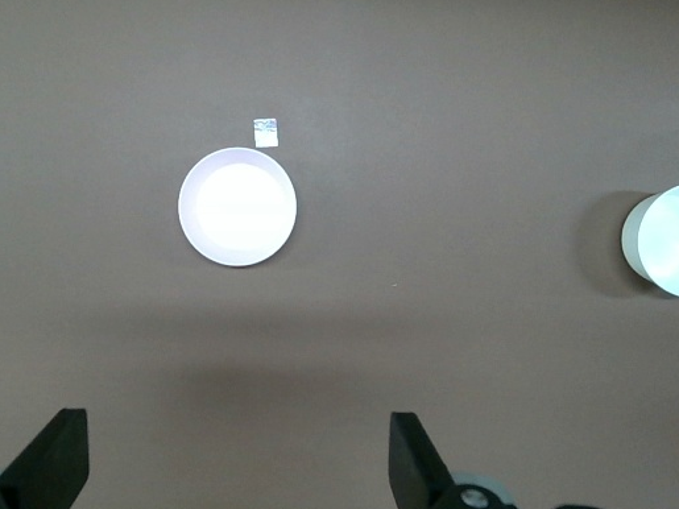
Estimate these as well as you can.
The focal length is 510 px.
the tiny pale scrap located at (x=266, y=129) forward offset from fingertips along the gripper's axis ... 15.9 in
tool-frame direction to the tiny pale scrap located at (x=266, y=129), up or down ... up
